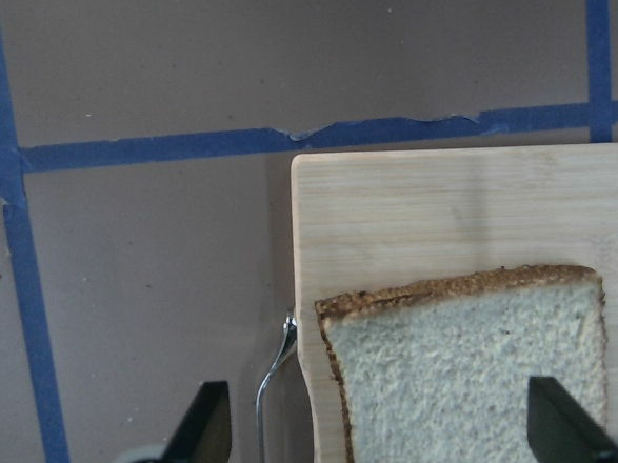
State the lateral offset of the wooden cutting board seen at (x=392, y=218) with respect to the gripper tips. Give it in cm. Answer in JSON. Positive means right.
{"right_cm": 0.9}
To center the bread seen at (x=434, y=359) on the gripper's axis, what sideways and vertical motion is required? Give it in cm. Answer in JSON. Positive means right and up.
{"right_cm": 2.3, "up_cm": 0.1}
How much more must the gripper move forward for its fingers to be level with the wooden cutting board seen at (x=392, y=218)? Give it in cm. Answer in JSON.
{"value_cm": 3.5}
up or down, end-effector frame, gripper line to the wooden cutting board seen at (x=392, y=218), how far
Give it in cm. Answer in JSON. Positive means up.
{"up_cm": 5.2}
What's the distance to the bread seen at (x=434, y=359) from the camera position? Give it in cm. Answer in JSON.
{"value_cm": 18.1}
